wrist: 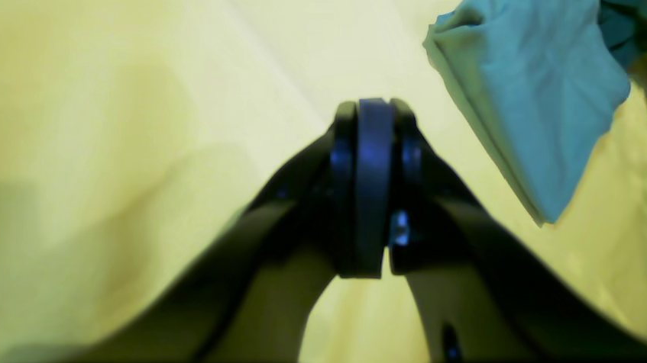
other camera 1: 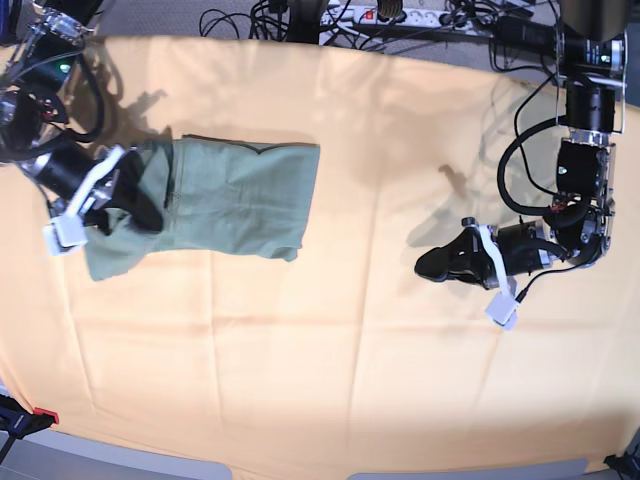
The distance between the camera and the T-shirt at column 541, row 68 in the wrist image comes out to 11.2 inches.
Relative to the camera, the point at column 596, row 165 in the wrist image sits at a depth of 12.0 inches.
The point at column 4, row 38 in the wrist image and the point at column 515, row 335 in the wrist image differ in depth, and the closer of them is the point at column 515, row 335 in the wrist image.
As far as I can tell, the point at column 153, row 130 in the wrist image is 6.9 inches from the camera.
